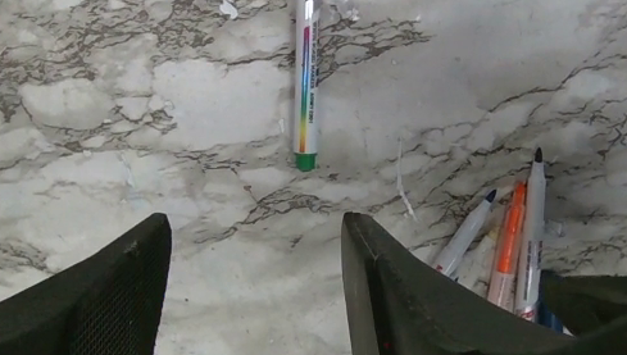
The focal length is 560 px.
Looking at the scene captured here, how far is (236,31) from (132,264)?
6.32 inches

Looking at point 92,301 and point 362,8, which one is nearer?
point 92,301

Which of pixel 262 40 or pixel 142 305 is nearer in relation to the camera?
pixel 142 305

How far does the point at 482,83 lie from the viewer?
0.867 ft

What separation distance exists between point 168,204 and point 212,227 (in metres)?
0.023

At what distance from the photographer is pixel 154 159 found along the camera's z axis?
0.830ft

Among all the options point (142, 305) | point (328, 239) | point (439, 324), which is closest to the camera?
point (439, 324)

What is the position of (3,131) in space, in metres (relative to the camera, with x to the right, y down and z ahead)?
(-0.140, -0.021, 0.241)

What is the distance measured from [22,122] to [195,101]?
78 mm

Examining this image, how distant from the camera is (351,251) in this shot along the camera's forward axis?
0.451 feet

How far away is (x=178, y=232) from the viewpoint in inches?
10.33

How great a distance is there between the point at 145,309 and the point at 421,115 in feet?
0.585

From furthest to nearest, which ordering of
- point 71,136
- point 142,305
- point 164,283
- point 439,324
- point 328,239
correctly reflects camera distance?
point 328,239, point 71,136, point 164,283, point 142,305, point 439,324

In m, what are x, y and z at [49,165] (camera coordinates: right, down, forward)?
(-0.121, -0.005, 0.248)

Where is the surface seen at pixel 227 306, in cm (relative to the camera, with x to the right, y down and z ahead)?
(-4.3, 6.4, 27.4)

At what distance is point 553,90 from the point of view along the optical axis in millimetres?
269

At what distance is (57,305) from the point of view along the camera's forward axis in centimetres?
8.3

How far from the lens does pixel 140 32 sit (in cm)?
23.9

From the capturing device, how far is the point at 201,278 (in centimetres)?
26.9

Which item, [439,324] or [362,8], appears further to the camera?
[362,8]

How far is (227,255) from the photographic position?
0.268m

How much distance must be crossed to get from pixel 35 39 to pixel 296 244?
0.496 ft

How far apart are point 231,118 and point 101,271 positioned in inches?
6.32
